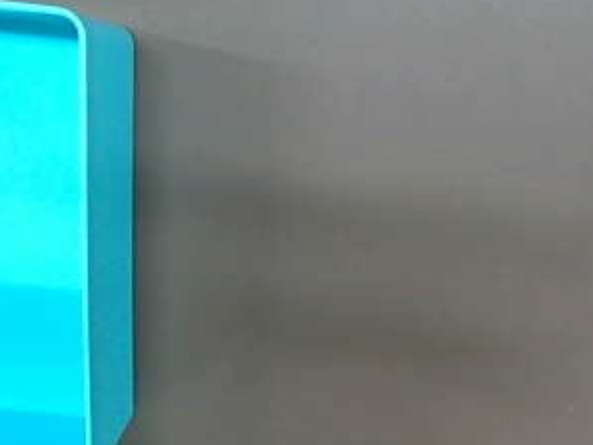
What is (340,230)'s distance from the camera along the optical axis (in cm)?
57.3

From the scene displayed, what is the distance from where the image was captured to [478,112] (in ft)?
1.76

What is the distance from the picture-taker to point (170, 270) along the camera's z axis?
0.60 meters

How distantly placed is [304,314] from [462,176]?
0.16m

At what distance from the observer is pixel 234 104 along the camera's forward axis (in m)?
0.56

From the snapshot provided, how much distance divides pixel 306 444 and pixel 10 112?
0.33 metres

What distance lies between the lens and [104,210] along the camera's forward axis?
532 millimetres

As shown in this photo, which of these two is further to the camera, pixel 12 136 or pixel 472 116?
pixel 12 136

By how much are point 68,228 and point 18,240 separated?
0.127ft

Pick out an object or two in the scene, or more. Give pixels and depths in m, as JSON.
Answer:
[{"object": "bin", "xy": [112, 264], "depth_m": 0.554}]

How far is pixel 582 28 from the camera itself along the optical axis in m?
0.51

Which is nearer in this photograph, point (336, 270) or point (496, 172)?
point (496, 172)

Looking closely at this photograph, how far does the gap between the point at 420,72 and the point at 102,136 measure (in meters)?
0.21

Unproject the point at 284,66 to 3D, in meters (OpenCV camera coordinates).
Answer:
(-0.006, -0.108, 0.553)

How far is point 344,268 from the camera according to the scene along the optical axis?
22.80 inches

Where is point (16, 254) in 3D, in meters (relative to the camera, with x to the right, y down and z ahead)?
(-0.203, 0.024, 0.616)

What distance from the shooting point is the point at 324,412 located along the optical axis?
60.9cm

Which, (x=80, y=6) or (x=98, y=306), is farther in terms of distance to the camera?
(x=80, y=6)
